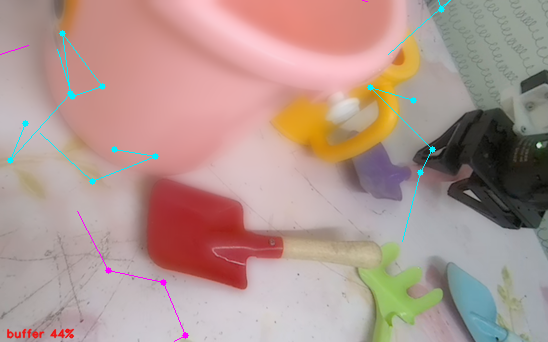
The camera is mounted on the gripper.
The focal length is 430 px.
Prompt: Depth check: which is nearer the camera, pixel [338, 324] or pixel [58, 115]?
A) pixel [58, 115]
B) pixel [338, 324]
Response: A

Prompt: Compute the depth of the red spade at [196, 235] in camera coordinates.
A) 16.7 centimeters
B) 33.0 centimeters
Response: B

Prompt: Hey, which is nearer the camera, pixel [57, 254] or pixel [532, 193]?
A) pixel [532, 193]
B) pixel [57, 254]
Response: B

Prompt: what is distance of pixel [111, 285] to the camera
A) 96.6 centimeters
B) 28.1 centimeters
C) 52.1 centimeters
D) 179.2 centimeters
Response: B

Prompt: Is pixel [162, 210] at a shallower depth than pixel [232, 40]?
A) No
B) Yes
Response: A

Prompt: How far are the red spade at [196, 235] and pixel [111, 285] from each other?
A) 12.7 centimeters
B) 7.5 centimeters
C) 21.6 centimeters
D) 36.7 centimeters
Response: B

